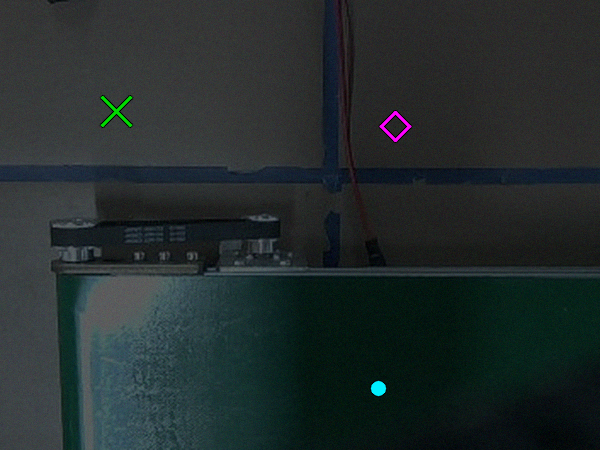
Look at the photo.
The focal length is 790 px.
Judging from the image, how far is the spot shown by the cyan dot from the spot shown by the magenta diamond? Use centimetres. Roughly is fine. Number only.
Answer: 16
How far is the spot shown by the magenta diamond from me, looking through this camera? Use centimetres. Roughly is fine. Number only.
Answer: 48
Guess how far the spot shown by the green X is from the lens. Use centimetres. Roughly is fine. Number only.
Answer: 47
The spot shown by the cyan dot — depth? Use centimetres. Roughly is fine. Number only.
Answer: 43
